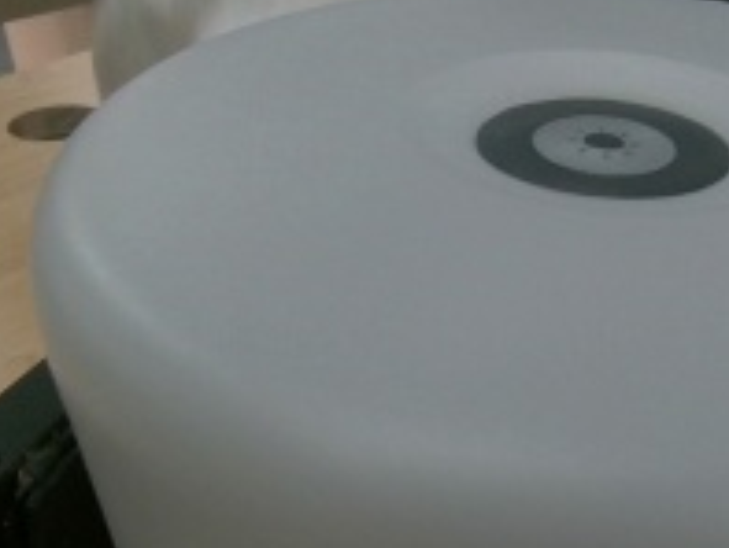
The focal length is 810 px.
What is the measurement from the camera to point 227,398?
5.1cm

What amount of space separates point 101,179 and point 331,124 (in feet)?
0.065

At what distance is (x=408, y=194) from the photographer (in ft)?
0.213

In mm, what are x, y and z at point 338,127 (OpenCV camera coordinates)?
(-2, -13, 74)

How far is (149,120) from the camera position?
0.249 ft

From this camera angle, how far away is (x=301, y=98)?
7.9 cm

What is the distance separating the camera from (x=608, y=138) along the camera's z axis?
71 millimetres

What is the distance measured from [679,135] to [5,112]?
46.6 centimetres

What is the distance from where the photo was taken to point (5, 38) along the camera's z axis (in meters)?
1.792

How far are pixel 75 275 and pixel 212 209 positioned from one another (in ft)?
0.036

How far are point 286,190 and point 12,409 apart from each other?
0.039 metres

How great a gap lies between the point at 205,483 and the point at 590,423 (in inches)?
0.99

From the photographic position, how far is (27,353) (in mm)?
294

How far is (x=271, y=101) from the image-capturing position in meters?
0.078

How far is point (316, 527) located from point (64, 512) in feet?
0.127

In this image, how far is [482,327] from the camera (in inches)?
2.09

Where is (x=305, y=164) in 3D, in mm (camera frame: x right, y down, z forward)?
(-5, -9, 69)

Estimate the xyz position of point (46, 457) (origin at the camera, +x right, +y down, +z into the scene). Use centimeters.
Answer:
(-2.9, 1.7, 7.8)
